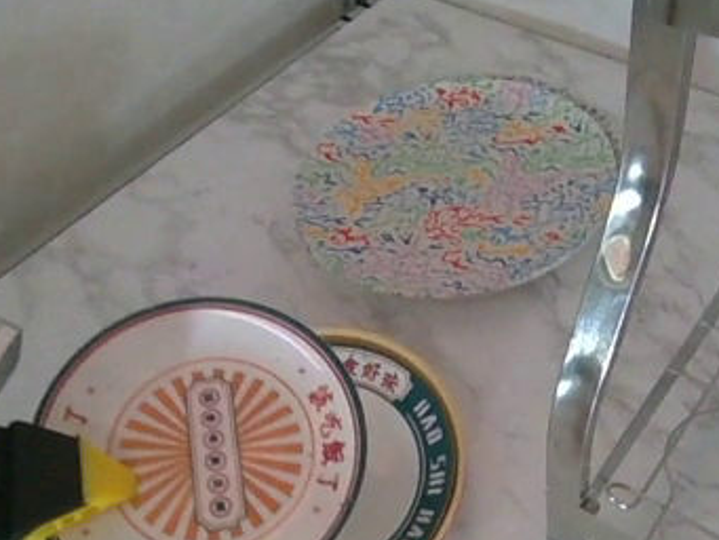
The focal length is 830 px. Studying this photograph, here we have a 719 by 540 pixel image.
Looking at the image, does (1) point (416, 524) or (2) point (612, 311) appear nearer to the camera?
(2) point (612, 311)

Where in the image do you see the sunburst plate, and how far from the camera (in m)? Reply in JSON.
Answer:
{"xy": [205, 452], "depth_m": 0.439}

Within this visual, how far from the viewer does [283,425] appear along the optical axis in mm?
445

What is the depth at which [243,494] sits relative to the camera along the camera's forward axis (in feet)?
1.40

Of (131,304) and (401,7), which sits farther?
(401,7)

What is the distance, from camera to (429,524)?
467 millimetres

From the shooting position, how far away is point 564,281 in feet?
1.99

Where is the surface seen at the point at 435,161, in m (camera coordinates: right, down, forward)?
(0.062, -0.088, 0.693)

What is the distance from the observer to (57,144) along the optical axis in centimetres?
80.2

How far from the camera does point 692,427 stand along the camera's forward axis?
0.51m

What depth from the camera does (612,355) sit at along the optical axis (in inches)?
14.35

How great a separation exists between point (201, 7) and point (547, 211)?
0.43m

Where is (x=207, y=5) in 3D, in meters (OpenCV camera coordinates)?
(-0.155, -0.267, 0.857)

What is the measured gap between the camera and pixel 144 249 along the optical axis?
716 mm

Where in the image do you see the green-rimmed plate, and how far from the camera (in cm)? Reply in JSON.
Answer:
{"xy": [405, 475], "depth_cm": 50.2}

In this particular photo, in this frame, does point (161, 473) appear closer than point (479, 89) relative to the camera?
Yes

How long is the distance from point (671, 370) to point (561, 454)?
14.3 centimetres

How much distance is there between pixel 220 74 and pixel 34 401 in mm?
432

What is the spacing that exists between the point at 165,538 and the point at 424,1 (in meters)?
0.66
